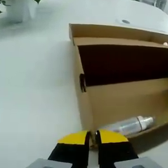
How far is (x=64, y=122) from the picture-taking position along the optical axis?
202 millimetres

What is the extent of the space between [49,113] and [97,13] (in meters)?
0.505

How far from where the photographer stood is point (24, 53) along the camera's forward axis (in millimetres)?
297

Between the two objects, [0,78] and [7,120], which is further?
[0,78]

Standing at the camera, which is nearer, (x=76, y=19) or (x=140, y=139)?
(x=140, y=139)

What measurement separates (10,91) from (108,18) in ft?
1.559

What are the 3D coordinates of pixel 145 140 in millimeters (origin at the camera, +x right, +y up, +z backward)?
(115, -110, -187)

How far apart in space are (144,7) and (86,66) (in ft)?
3.070

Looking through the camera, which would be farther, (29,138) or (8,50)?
(8,50)

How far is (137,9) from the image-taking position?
0.652m

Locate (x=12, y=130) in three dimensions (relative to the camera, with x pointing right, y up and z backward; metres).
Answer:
(-0.133, -0.086, -0.181)

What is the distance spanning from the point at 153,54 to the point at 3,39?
470 mm

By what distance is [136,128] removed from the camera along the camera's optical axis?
0.568 feet

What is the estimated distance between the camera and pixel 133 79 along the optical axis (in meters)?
0.272

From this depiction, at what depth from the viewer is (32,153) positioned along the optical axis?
16.3cm

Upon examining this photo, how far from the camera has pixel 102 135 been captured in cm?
10.0

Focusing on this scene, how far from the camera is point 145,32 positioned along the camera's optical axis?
35.1cm

